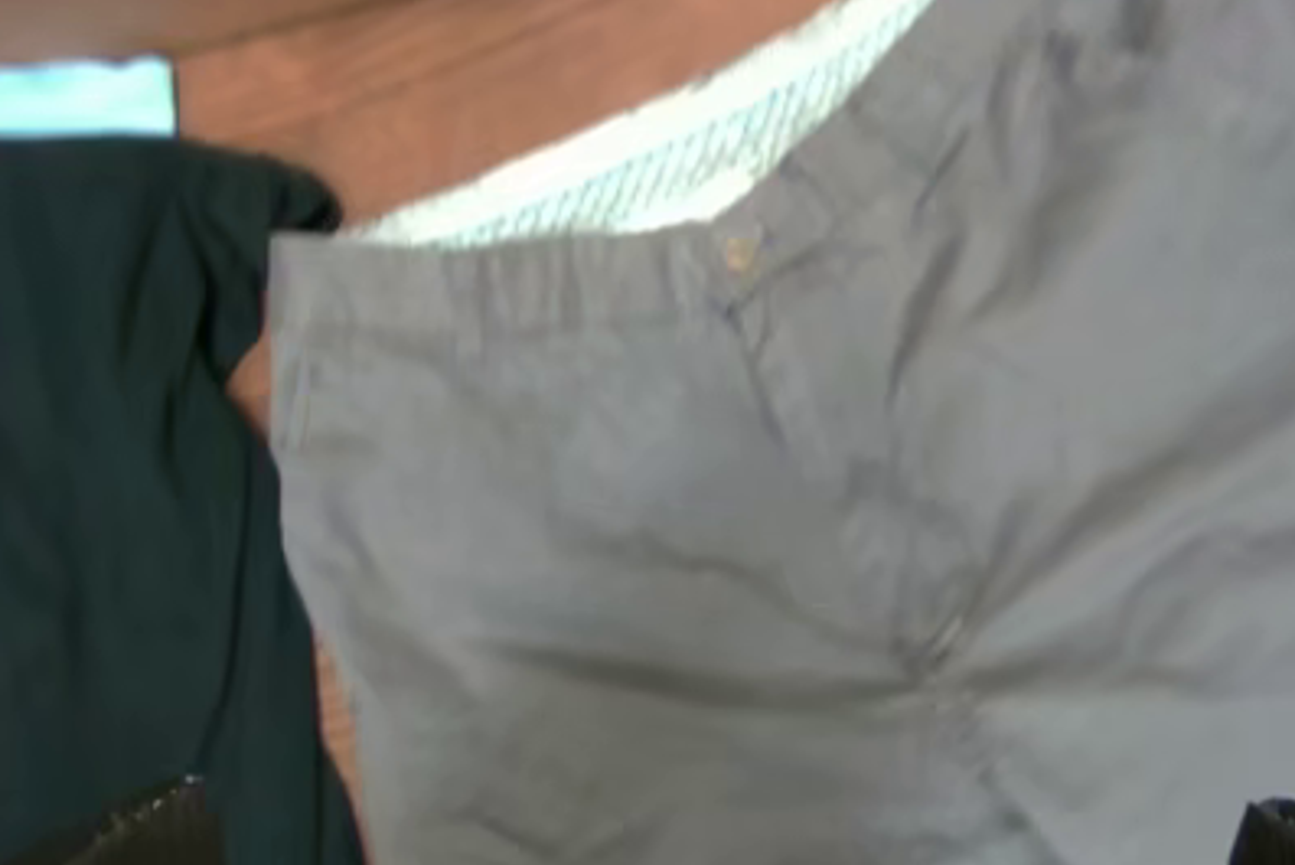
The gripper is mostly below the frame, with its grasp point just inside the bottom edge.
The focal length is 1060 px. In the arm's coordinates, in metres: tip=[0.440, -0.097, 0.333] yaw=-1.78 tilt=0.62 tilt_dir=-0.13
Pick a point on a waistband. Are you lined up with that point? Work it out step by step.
Waistband: at (565, 282)
Where the gripper would land if lowered vertically: (773, 679)
Offset right in the image ≈ -0.091 m
Offset up in the image ≈ 0.168 m
Image right, in the arm's axes = (cos(yaw), sin(yaw)) = (cos(-1.78), sin(-1.78)) = (-0.208, -0.978)
Image up, in the arm's axes = (-sin(yaw), cos(yaw)) = (0.978, -0.208)
Move = offset right × image right + offset up × image up = -0.091 × (-0.208, -0.978) + 0.168 × (0.978, -0.208) = (0.183, 0.054) m
New position = tip + move = (0.440, -0.097) + (0.183, 0.054) = (0.623, -0.043) m
Length of the move = √(0.183² + 0.054²) = 0.191 m
Lined up (within 0.02 m)? 0.191 ≥ 0.02, so no
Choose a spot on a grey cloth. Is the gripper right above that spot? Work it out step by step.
Grey cloth: at (947, 520)
Where the gripper would land if lowered vertically: (773, 679)
Offset right in the image ≈ 0.071 m
Offset up in the image ≈ 0.064 m
Image right, in the arm's axes = (cos(yaw), sin(yaw)) = (cos(-1.78), sin(-1.78)) = (-0.208, -0.978)
Image up, in the arm's axes = (-sin(yaw), cos(yaw)) = (0.978, -0.208)
Move = offset right × image right + offset up × image up = 0.071 × (-0.208, -0.978) + 0.064 × (0.978, -0.208) = (0.048, -0.083) m
New position = tip + move = (0.440, -0.097) + (0.048, -0.083) = (0.488, -0.180) m
Length of the move = √(0.048² + (-0.083)²) = 0.096 m
Lined up (within 0.02 m)? 0.096 ≥ 0.02, so no
